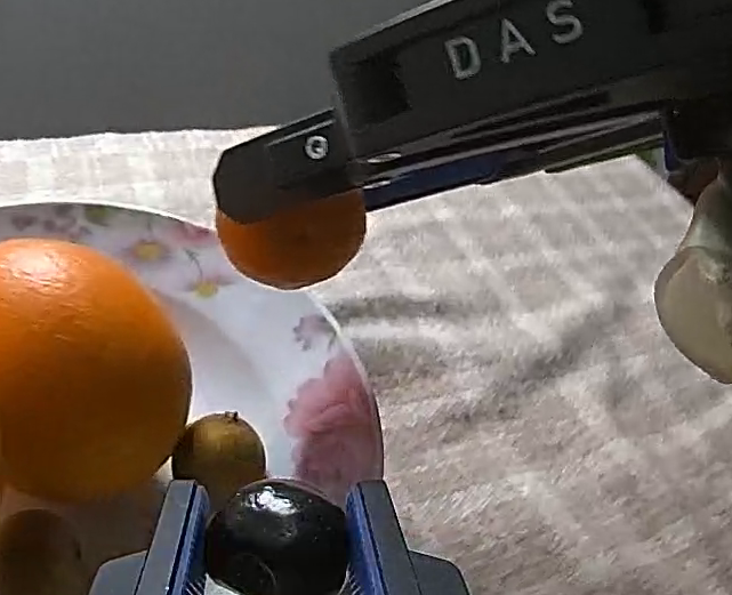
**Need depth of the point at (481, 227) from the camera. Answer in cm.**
approx. 35.4 cm

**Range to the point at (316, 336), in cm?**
approx. 21.6 cm

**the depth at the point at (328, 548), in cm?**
approx. 11.0 cm

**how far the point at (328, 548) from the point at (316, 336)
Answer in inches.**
approx. 4.3 in

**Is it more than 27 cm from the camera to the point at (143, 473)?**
no

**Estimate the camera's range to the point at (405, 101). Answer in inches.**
approx. 4.1 in

